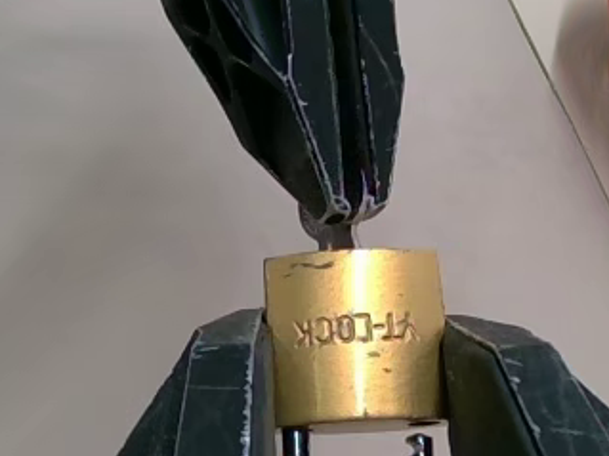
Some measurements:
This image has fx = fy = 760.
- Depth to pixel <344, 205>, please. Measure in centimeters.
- around 10.8 centimeters
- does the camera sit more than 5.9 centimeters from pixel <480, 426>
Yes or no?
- yes
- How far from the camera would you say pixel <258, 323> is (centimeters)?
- around 9.9 centimeters
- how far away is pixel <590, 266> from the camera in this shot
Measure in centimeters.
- around 31.2 centimeters
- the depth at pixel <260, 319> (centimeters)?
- around 10.1 centimeters
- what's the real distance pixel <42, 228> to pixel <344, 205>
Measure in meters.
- around 0.153 meters
